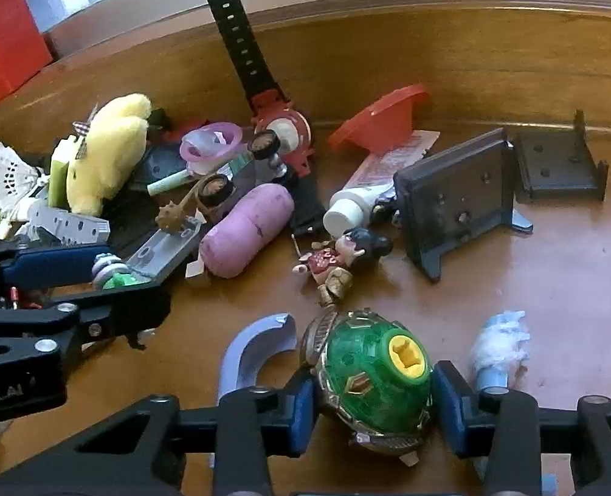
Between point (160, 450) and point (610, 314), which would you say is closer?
point (160, 450)

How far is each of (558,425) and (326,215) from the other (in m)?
0.165

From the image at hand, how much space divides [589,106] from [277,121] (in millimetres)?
199

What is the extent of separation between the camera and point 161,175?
31.2cm

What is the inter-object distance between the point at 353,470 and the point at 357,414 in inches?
1.89

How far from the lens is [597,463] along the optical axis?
0.188 feet

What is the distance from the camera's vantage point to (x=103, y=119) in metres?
0.297

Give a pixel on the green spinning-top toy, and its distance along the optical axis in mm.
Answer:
(374, 380), 121 mm

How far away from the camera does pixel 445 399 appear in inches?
4.23

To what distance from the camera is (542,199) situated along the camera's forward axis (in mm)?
218

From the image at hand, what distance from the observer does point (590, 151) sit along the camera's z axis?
23.1 centimetres

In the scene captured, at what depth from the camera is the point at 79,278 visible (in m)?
0.202

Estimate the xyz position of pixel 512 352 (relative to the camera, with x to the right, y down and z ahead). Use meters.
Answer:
(0.071, 0.036, 0.142)

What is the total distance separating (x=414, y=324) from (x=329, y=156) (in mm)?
149

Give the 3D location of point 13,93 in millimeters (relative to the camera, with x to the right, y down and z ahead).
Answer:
(-422, -216, 517)

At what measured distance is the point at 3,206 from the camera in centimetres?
39.6

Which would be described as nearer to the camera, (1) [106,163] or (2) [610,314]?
(2) [610,314]

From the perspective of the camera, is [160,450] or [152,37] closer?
[160,450]
